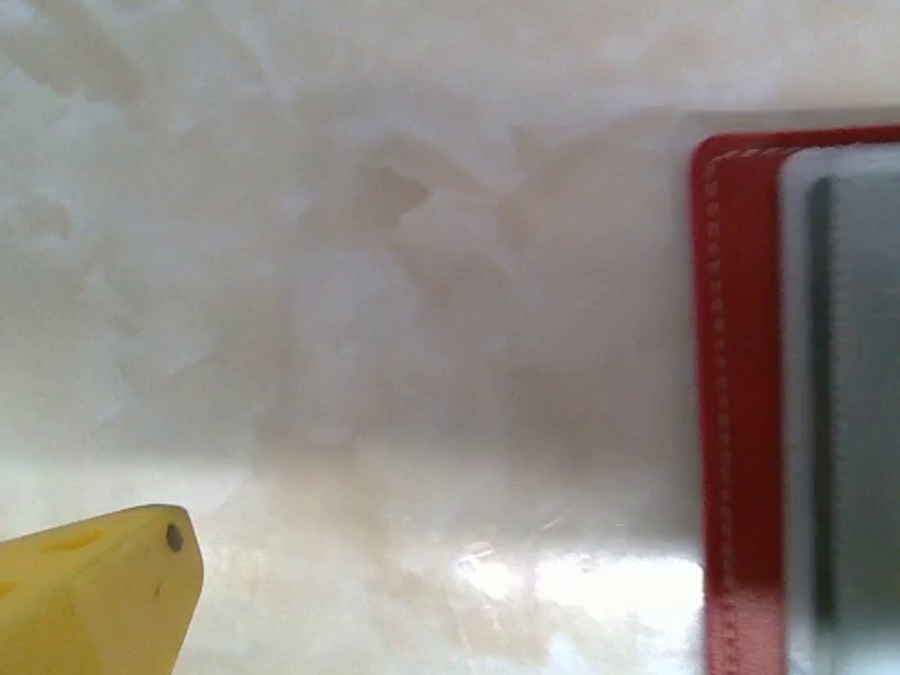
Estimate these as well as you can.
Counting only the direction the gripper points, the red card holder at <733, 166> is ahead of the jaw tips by 3.9 centimeters.
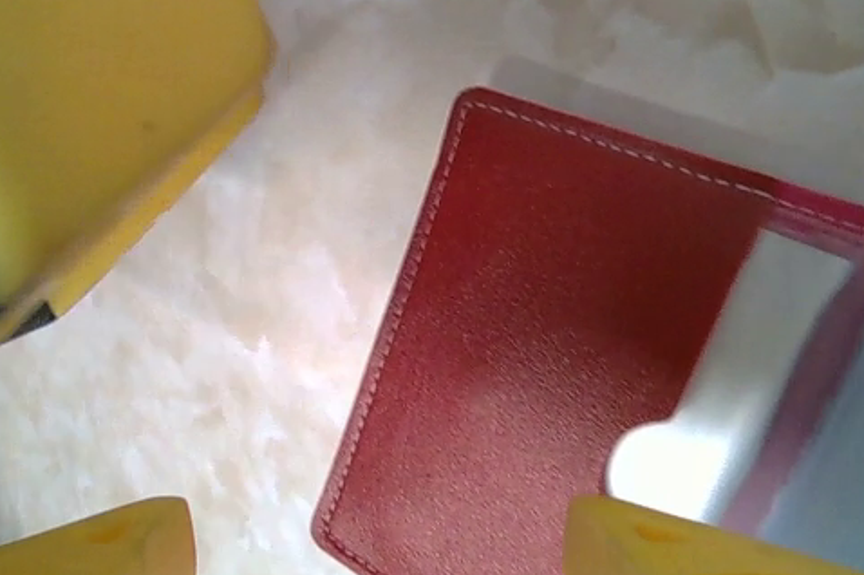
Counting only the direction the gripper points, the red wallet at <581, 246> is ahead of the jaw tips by 4.9 centimeters.
